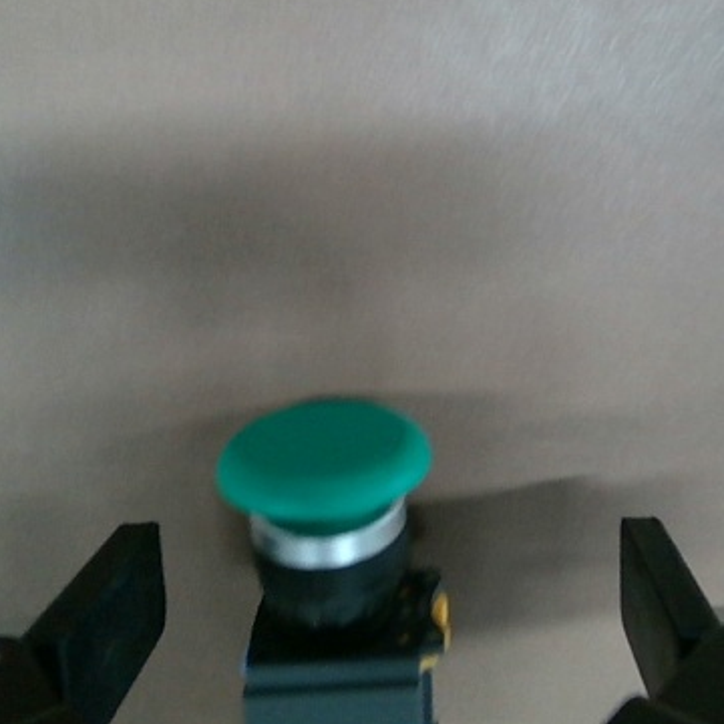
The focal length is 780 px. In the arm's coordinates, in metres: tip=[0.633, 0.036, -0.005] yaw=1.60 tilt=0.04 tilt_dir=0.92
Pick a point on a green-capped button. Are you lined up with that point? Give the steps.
Green-capped button: at (320, 467)
Spot straight below the gripper: (391, 533)
Gap right in the image ≈ -0.011 m
Gap up in the image ≈ 0.025 m
Image right, in the arm's axes = (cos(yaw), sin(yaw)) = (cos(1.60), sin(1.60)) = (-0.029, 1.000)
Image up, in the arm's axes = (-sin(yaw), cos(yaw)) = (-1.000, -0.029)
Move = gap right × image right + gap up × image up = -0.011 × (-0.029, 1.000) + 0.025 × (-1.000, -0.029) = (-0.025, -0.012) m
Goal = tip + move = (0.633, 0.036) + (-0.025, -0.012) = (0.608, 0.024) m
Distance to move = √((-0.025)² + (-0.012)²) = 0.028 m
Lined up (within 0.02 m)? 0.028 ≥ 0.02, so no
